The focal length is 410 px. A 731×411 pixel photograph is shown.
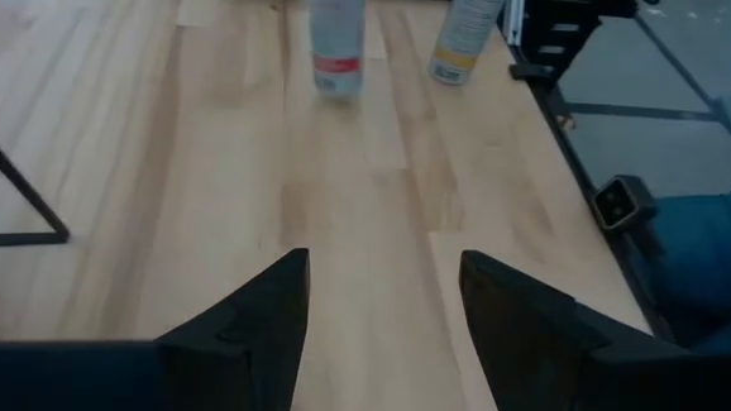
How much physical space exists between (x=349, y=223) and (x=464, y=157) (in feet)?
0.545

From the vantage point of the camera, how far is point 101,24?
50.1 centimetres

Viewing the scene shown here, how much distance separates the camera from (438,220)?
41.7 centimetres

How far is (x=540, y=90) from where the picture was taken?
1.873 feet

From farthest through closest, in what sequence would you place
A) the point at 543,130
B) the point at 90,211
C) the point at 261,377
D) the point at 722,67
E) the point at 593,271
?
the point at 722,67
the point at 543,130
the point at 593,271
the point at 90,211
the point at 261,377

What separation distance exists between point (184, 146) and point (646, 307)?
48.4 centimetres

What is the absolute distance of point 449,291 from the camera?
0.375 m

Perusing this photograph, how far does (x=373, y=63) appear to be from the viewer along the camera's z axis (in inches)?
21.38

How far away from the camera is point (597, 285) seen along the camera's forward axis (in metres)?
0.406

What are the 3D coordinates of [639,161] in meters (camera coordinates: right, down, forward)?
(1.196, -0.194, 1.795)

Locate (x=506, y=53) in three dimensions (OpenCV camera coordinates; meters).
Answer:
(0.210, -0.227, 0.610)

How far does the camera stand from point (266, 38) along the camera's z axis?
21.17 inches

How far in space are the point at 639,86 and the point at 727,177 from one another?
605mm

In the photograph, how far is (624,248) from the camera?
422 mm

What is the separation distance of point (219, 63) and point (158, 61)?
70 mm

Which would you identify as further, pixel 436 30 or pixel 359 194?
pixel 436 30

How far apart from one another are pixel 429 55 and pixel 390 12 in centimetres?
11.0

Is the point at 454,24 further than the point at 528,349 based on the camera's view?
Yes

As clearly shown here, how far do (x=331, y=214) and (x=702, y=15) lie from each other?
11.343ft

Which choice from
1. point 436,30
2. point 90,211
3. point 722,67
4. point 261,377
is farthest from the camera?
point 722,67

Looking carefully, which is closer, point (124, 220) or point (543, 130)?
point (124, 220)

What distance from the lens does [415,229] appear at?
1.334ft

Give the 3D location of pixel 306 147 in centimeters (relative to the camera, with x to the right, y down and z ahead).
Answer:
(-6.4, -6.3, 44.3)
